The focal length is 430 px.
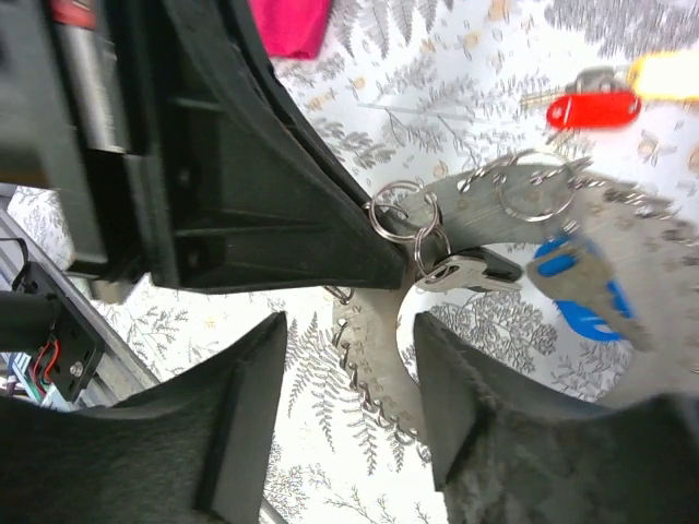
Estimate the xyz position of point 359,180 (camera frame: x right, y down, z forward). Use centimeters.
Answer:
(0.5, -6.4, 31.7)

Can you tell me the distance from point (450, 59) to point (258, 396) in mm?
282

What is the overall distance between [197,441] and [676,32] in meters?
0.309

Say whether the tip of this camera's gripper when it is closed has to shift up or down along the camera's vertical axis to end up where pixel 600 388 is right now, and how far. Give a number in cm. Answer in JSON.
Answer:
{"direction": "down", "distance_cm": 4.5}

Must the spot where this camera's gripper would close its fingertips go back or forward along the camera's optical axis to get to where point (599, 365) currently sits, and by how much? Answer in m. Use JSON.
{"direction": "forward", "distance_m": 0.074}

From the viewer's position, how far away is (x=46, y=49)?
0.306ft

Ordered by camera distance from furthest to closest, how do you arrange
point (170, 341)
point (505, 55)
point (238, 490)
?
point (170, 341) → point (505, 55) → point (238, 490)

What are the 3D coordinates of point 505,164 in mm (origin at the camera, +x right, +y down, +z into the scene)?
(47, -32, 133)

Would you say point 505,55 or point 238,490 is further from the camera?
point 505,55

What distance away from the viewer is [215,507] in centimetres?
7.3

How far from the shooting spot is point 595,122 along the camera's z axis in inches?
9.34

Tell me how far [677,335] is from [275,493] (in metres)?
0.267

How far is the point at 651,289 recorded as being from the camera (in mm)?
133

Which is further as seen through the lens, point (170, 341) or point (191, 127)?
point (170, 341)

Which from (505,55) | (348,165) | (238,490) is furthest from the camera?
(348,165)

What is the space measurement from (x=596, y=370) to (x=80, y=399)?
0.456 meters

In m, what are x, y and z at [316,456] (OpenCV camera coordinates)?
(-0.025, 0.130, 0.291)

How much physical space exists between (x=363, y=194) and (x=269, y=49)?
28.3cm

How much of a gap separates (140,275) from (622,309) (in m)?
0.158

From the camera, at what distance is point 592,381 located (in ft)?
0.732

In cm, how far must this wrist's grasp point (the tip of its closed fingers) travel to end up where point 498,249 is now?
14.3

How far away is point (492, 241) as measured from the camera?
5.63 inches

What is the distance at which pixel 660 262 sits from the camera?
129 mm

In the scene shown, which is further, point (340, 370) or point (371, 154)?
point (371, 154)

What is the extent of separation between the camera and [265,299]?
13.32 inches

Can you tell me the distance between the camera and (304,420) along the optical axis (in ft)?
0.987

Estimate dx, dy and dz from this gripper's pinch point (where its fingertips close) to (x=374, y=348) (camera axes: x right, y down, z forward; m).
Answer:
(0.009, 0.014, 0.023)
